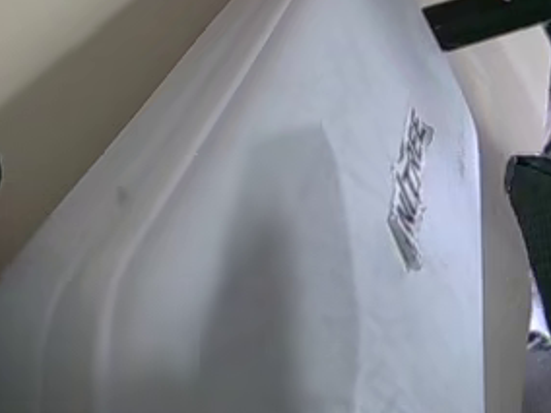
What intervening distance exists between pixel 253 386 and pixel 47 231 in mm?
29

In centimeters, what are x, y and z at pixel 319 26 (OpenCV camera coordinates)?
(0.8, -3.5, 14.5)

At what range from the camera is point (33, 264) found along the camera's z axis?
80 millimetres

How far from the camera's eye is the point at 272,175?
109 millimetres

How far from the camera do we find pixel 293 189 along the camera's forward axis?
11.3 cm

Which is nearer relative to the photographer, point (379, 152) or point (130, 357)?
point (130, 357)

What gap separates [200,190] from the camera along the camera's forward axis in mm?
93

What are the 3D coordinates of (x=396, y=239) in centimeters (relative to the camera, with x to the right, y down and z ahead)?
(2.1, 0.6, 14.2)

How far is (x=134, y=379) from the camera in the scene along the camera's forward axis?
2.91 inches

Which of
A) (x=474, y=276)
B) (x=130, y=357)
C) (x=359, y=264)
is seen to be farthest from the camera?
(x=474, y=276)

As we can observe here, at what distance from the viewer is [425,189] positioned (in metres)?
0.166

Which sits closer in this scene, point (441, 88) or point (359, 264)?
point (359, 264)

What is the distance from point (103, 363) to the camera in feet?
0.237

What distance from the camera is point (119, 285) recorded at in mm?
77

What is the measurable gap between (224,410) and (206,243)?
19 millimetres

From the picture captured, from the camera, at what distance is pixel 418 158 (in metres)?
0.167

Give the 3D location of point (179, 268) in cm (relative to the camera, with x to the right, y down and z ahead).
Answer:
(-1.1, 0.7, 8.5)

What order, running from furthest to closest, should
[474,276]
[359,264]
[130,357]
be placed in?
1. [474,276]
2. [359,264]
3. [130,357]

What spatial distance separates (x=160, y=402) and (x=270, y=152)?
46mm

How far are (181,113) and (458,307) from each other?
8.2cm

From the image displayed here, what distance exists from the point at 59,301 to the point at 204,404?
18mm

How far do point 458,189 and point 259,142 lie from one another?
0.297ft

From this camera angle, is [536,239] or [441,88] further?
[441,88]
